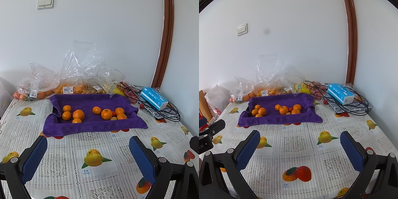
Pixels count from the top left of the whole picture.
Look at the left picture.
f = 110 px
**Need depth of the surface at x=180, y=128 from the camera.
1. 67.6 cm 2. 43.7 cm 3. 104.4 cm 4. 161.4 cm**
2

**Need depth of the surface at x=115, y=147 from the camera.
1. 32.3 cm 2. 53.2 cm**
1

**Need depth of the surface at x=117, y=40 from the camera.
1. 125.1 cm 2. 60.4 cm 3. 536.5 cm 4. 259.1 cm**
2

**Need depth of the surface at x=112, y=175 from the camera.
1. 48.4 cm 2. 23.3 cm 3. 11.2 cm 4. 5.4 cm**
2

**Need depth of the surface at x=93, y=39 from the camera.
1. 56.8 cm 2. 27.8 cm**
1

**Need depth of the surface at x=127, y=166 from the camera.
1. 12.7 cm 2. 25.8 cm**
2

